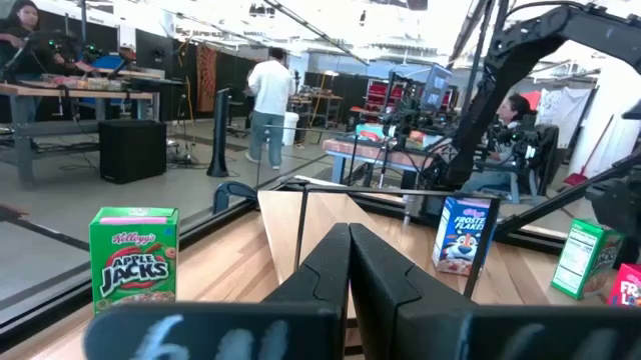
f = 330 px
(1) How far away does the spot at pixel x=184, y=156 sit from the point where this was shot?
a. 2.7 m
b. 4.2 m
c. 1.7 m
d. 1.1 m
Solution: b.
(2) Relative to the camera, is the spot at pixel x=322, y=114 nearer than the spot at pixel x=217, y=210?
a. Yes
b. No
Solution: b.
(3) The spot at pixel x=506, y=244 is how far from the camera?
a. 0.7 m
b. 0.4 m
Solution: a.
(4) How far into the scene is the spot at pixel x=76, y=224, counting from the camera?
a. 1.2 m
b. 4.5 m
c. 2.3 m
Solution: c.
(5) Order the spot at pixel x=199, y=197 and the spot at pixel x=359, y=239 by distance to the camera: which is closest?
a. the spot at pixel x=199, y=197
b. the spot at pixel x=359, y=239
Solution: b.
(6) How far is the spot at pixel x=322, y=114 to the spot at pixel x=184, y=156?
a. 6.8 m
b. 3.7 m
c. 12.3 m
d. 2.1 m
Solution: d.
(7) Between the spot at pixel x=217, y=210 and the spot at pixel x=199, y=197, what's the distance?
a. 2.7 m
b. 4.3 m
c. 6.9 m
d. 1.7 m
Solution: a.
